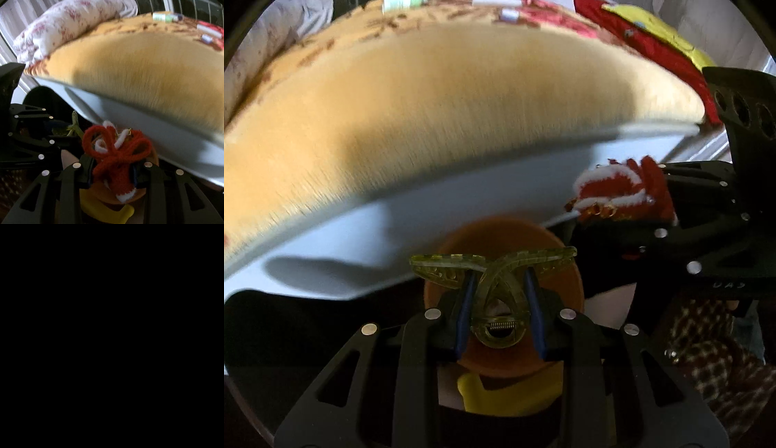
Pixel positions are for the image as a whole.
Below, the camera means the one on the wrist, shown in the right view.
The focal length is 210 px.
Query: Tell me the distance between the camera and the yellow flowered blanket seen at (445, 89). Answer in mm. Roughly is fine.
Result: around 99 millimetres
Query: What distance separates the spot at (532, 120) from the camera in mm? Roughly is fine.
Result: around 130 millimetres
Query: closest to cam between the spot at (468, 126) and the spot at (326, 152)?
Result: the spot at (326, 152)
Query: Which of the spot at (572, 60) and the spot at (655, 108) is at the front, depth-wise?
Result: the spot at (572, 60)
